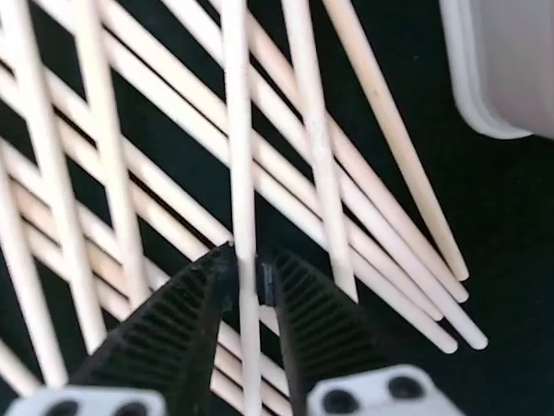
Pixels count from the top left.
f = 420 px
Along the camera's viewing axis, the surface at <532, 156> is 0.123 meters out.
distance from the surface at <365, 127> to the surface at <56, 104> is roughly 0.080 meters
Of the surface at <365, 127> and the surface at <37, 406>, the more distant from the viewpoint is the surface at <365, 127>.
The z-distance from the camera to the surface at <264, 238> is 0.125 meters.
